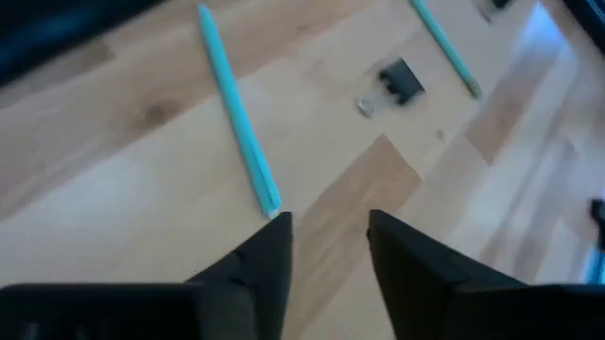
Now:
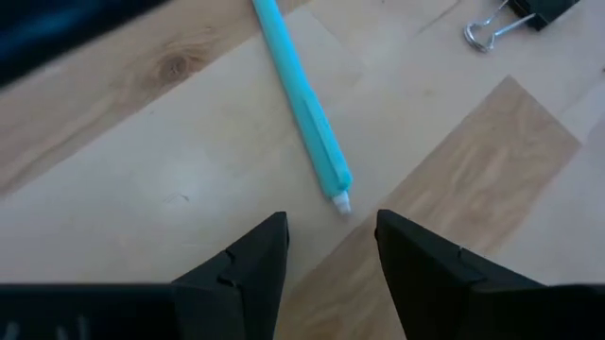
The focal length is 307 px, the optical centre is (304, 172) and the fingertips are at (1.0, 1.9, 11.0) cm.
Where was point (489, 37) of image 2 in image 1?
[372, 108]
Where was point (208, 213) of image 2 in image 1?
[179, 222]
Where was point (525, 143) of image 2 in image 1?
[389, 179]
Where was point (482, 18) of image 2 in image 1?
[369, 94]
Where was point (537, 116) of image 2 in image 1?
[398, 162]
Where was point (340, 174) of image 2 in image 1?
[272, 197]
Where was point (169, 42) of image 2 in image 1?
[151, 94]
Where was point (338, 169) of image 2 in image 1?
[271, 194]
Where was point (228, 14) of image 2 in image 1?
[195, 77]
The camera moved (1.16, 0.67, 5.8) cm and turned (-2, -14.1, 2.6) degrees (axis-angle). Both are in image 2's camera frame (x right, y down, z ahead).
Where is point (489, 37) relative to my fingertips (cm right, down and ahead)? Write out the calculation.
Same point in image 1: (372, 108)
Lens distortion: small
Without the rotation = (372, 108) rotated by (2, 14.1, -2.6) degrees = (455, 85)
Shift in y = 85 - 37 = 48 px
Pixels from centre = 85 - 172 = -87 px
Depth = (focal length * move down - pixels from centre * move ahead) / shift = (307 * 0.67 - (-87) * 5.8) / 48 = (205.69 - (-504.6)) / 48 = 710.29 / 48 = 14.8 cm
Right of the camera = (x - centre x) * depth / focal length = (489 - 304) * 14.8 / 307 = 8.9 cm
Down from the camera = (y - centre y) * depth / focal length = (37 - 172) * 14.8 / 307 = -6.5 cm
Offset = (right, down, depth) - fingertips = (8.9, -6.5, 14.8) - (1.0, 1.9, 11.0) = (7.9, -8.4, 3.8) cm
Between the fingers? no
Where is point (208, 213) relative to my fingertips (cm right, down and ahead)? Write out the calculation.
Same point in image 1: (179, 222)
Lens distortion: small
Without the rotation = (179, 222) rotated by (2, 14.1, -2.6) degrees = (263, 212)
Shift in x = 263 - 208 = 55 px
Pixels from centre = 263 - 304 = -41 px
Depth = (focal length * move right - pixels from centre * move ahead) / shift = (307 * 1.16 - (-41) * 5.8) / 55 = (356.12 - (-237.8)) / 55 = 593.92 / 55 = 10.8 cm
Right of the camera = (x - centre x) * depth / focal length = (208 - 304) * 10.8 / 307 = -3.4 cm
Down from the camera = (y - centre y) * depth / focal length = (213 - 172) * 10.8 / 307 = 1.4 cm
Offset = (right, down, depth) - fingertips = (-3.4, 1.4, 10.8) - (1.0, 1.9, 11.0) = (-4.4, -0.5, -0.2) cm
Between the fingers? maybe
